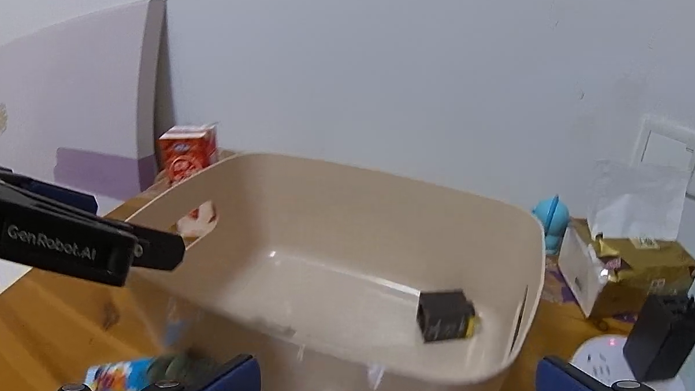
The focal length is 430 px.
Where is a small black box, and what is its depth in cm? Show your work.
Location: (446, 315)
Edge pixels: (416, 318), (475, 314)
Size in the image = sqrt((475 - 416)^2 + (318 - 314)^2) = 59 px
Actual size ≈ 5.0 cm
Distance from the camera = focal length * actual size / size in the image = 430 * 5.0 / 59 = 36.4 cm
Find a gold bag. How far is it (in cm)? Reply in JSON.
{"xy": [634, 275], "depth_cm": 36.8}
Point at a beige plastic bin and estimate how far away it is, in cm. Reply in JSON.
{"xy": [385, 182], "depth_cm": 37.0}
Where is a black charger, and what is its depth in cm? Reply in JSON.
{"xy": [662, 335], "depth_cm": 26.6}
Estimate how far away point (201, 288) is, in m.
0.37
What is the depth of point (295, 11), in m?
0.53
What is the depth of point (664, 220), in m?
0.40
